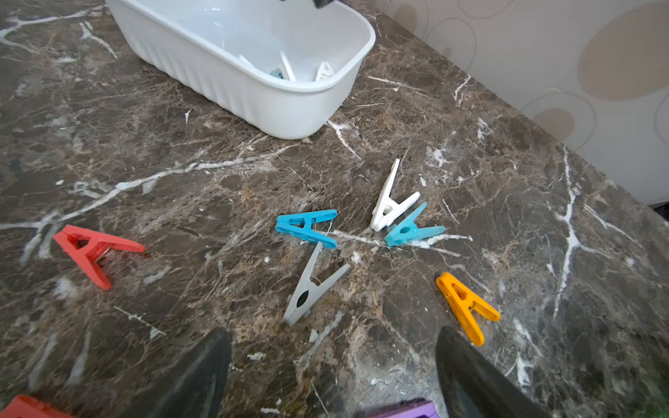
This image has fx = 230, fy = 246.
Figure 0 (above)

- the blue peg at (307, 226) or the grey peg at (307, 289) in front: the grey peg
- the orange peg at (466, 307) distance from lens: 6.9 inches
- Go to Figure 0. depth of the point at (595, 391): 6.9 inches
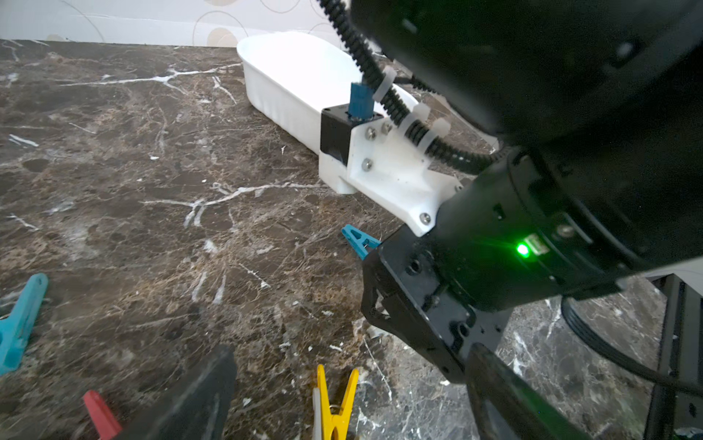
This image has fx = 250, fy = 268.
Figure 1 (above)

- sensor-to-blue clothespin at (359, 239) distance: 10.2 inches
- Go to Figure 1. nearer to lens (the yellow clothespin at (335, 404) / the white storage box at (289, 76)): the yellow clothespin
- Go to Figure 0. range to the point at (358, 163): 9.4 inches
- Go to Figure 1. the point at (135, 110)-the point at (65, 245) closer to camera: the point at (65, 245)
